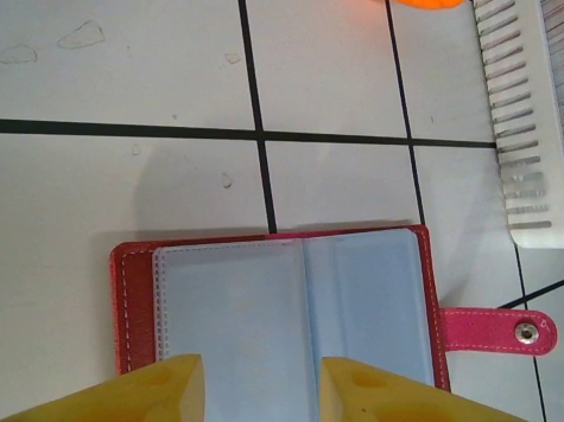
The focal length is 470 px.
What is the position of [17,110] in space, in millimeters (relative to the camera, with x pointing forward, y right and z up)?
(125, -73, 28)

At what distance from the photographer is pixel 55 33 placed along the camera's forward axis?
0.441ft

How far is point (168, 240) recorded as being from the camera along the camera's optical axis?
0.489ft

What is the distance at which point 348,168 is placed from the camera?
21.2cm

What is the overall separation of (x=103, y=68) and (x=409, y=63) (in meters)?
0.171

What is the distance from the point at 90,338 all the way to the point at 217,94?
9.4 cm

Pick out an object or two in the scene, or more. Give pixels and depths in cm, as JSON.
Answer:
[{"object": "open card holder", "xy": [291, 300], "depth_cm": 17.5}]

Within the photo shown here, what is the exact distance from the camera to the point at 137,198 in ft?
0.475

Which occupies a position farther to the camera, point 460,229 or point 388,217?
point 460,229

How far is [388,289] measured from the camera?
0.211 meters

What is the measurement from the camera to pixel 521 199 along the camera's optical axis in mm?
295

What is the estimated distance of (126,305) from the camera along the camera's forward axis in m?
0.135

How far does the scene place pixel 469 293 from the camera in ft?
0.869

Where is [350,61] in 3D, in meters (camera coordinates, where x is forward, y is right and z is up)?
(0.224, 0.032, 0.071)

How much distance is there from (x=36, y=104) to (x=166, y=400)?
0.320 feet

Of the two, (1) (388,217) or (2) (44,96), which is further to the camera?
(1) (388,217)

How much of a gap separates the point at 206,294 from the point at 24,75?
0.278 ft

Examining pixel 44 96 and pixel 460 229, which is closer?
pixel 44 96
